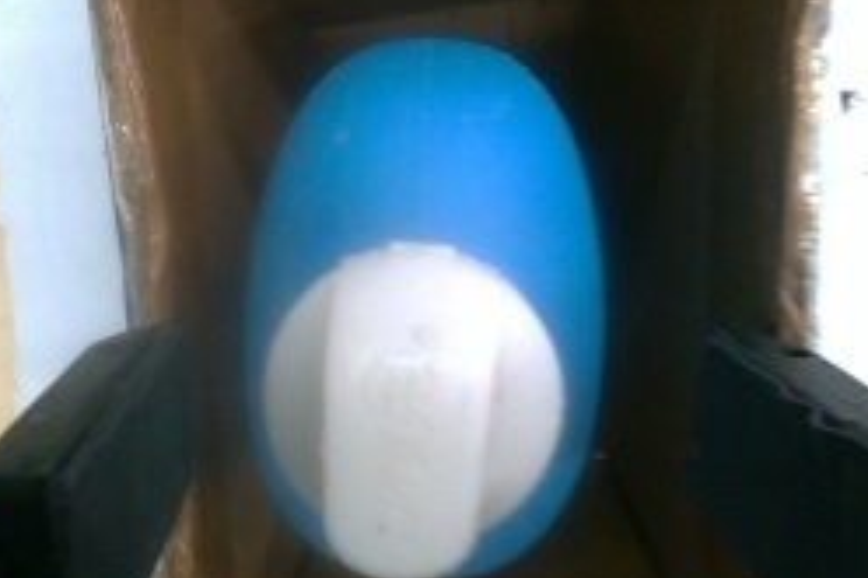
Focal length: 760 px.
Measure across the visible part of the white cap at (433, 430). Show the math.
Physical size ≈ 2.6 cm
Edge pixels: (302, 299), (513, 510)
Apparent size = √((513 − 302)² + (510 − 299)²) = 298 px
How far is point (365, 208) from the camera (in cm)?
7.8
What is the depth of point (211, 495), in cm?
11.6
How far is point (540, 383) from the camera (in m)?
0.067
